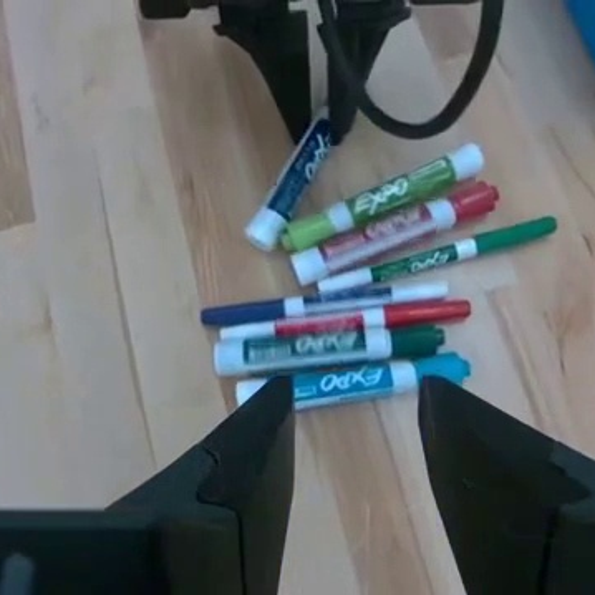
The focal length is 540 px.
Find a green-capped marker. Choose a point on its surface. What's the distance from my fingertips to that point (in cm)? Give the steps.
Where the fingertips would meet: at (358, 392), depth ≈ 10.9 cm
Green-capped marker: at (493, 241), depth ≈ 29.6 cm
Forward = object depth - fingertip depth = 29.6 - 10.9 = 18.7 cm
Right of the fingertips ≈ 9.3 cm
Down from the fingertips ≈ -5.1 cm
Straight-line distance = √(forward² + right² + down²) = √(18.7² + 9.3² + (-5.1)²) = 21.5 cm
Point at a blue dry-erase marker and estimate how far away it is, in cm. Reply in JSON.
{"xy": [375, 380], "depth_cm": 27.9}
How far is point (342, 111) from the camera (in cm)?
31.0
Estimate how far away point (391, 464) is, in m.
0.281
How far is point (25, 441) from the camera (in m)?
0.296
